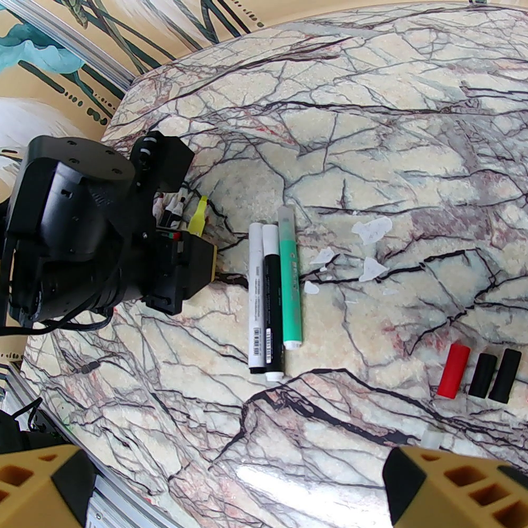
Query: Left or right of the claw is the red cap @ (457, 359)? Format: JSON
Result: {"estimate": "right"}
Query: Left or right of the claw is the green pen @ (291, 309)? Format: JSON
Result: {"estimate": "right"}
Query: If I'm looking through this camera, how far away is the green pen @ (291, 309) (millimeters)? Format: JSON
Result: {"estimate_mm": 294}
Query: Along the approach axis only, how far from the fingertips to the red cap @ (457, 359) (millimeters)? Format: JSON
Result: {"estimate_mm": 96}
